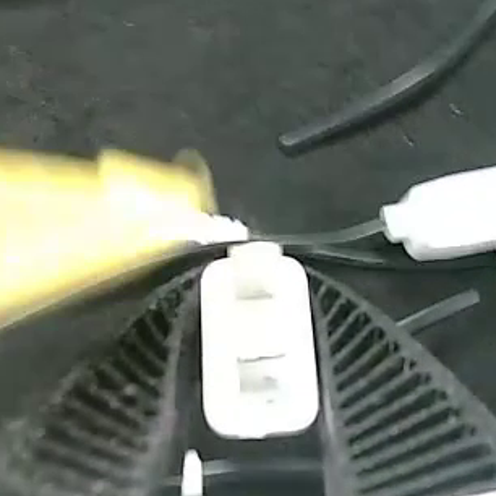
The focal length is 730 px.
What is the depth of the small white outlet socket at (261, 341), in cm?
11.1
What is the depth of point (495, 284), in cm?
26.0
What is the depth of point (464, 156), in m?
0.272
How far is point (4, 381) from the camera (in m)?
0.228
